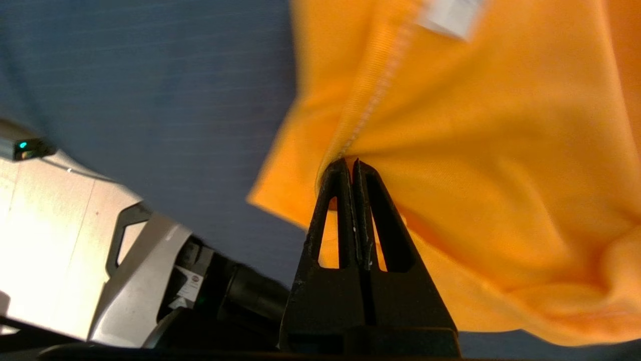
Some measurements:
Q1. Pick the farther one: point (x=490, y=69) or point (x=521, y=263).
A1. point (x=521, y=263)

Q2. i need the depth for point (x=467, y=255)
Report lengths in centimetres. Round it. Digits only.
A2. 17

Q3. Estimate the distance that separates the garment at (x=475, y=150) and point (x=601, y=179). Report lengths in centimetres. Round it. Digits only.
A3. 6

